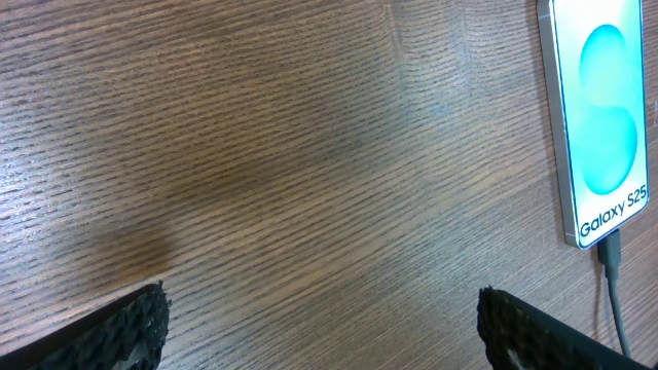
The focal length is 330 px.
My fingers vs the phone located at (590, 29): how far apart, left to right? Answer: right by 5.2in
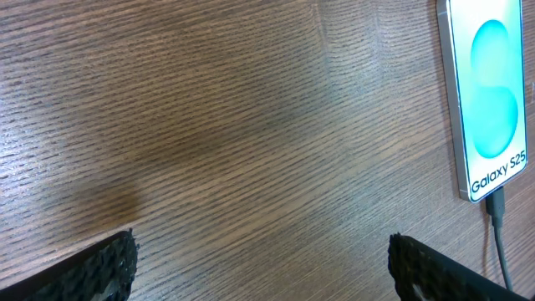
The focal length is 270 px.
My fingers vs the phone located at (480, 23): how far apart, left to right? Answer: right by 5.3in
